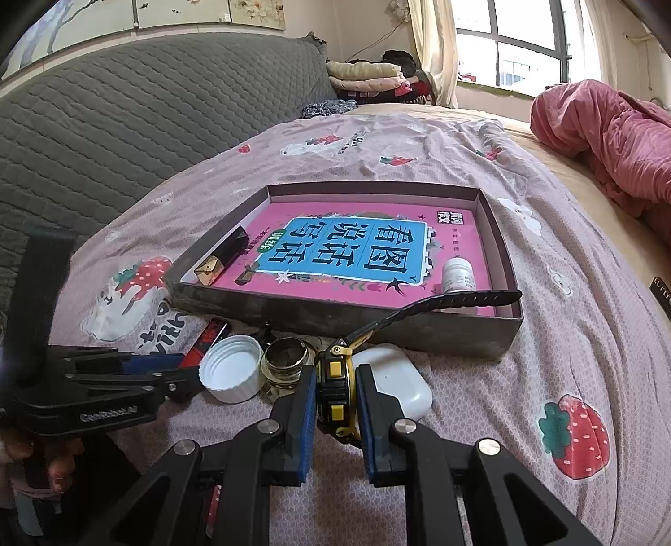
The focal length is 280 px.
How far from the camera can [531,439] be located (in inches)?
4.38

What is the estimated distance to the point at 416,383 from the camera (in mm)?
151

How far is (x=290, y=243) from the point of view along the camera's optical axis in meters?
0.303

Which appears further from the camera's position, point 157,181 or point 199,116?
point 199,116

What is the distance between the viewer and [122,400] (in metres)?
0.096

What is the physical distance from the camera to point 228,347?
192 mm

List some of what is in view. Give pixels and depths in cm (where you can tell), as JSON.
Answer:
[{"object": "black-and-yellow watch", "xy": [333, 388], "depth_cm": 10.4}, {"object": "bunched pink quilt", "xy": [622, 140]}, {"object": "grey quilted headboard", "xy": [116, 122]}, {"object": "white earbud case", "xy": [399, 383], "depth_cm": 15.2}]

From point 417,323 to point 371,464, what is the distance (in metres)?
0.109

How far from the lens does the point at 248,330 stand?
0.216 metres

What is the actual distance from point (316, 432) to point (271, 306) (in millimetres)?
94

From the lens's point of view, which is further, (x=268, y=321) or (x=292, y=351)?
(x=268, y=321)

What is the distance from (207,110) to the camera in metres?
0.788

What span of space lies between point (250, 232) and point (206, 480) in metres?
0.314

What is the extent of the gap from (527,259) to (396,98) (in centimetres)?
183.7

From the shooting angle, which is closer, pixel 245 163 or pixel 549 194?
pixel 549 194

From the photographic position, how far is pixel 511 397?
5.42 inches

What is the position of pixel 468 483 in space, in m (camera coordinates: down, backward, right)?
(0.058, -0.054, 0.038)

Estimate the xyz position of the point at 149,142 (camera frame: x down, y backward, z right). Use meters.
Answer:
(-0.403, -0.610, -0.545)
